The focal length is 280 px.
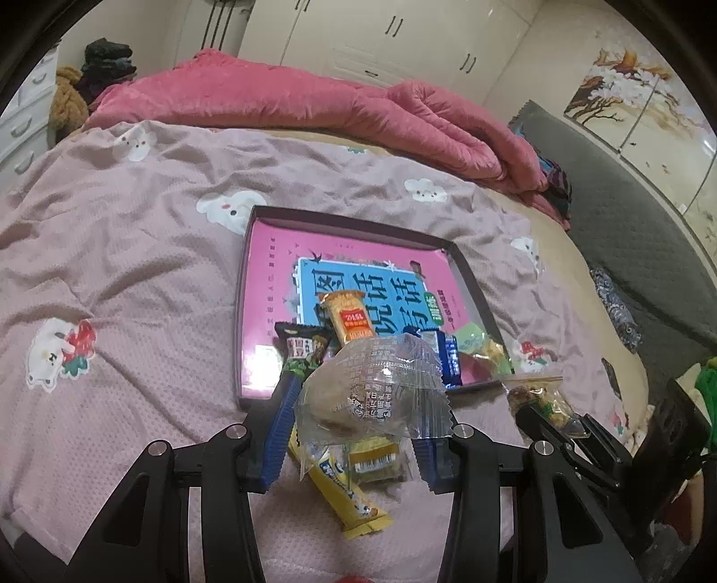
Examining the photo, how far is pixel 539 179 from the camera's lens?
3.212 feet

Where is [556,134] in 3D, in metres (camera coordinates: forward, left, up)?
(1.202, -1.364, 1.158)

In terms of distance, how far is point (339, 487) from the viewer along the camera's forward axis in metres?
0.167

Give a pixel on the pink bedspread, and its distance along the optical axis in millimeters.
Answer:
[135,314], 200 millimeters

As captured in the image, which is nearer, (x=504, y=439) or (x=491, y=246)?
(x=504, y=439)

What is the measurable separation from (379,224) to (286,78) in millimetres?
619

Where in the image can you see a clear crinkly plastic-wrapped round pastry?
(368, 395)

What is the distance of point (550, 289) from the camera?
1.653 feet

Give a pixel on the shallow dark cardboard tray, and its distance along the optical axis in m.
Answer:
(240, 314), 0.224 m

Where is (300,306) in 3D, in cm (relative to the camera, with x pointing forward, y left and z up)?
(27.4, 5.3, 0.1)

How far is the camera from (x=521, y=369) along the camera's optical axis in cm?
33.4

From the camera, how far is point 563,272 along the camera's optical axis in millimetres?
683

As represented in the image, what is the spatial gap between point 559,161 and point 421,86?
114.0 cm

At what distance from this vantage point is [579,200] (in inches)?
43.24

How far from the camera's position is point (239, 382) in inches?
7.36

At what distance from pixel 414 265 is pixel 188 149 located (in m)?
0.392

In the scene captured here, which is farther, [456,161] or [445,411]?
[456,161]

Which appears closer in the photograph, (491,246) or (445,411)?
(445,411)

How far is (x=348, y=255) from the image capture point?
34.3 centimetres

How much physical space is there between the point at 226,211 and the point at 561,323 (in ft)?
2.059
